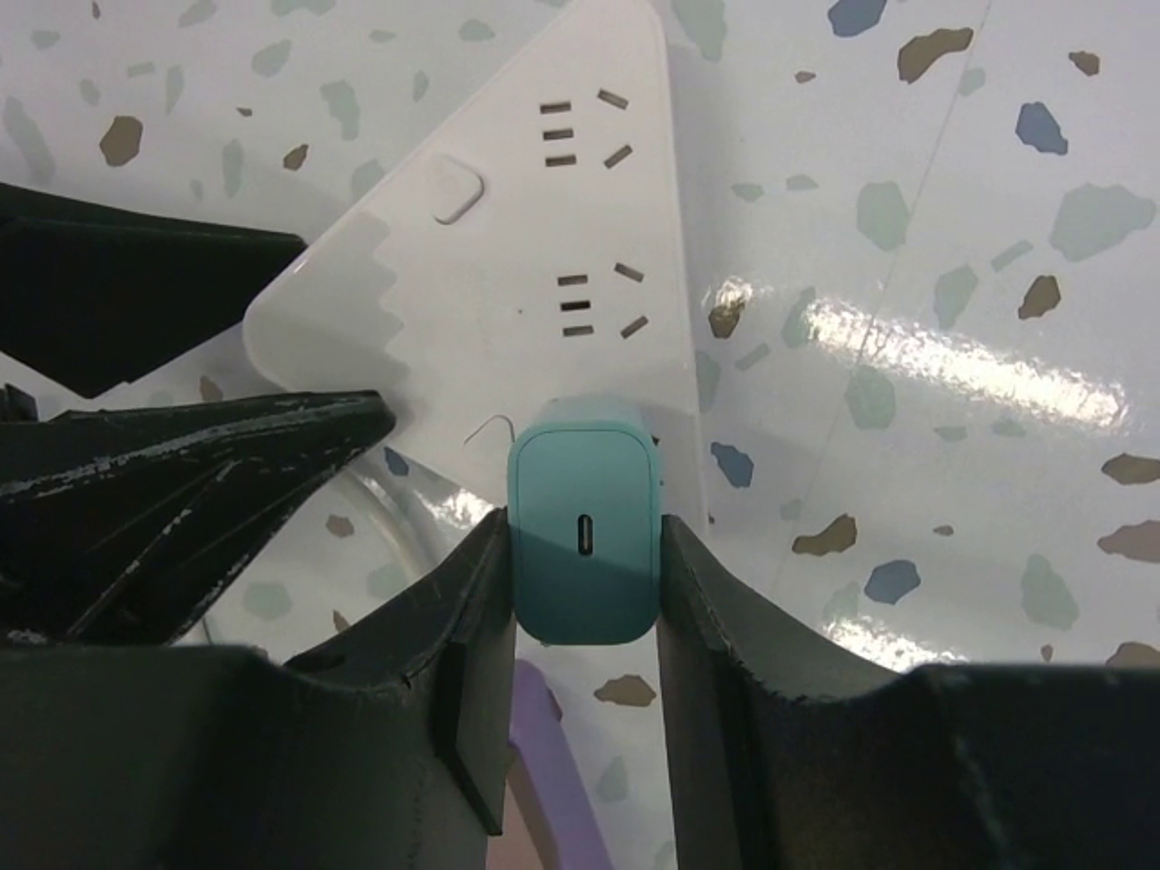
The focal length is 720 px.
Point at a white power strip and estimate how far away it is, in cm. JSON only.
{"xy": [504, 280], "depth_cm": 17.9}
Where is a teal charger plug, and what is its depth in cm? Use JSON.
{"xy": [586, 463], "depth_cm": 12.7}
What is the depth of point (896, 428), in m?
0.200
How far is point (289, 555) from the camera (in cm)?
24.9
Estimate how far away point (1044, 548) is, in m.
0.196
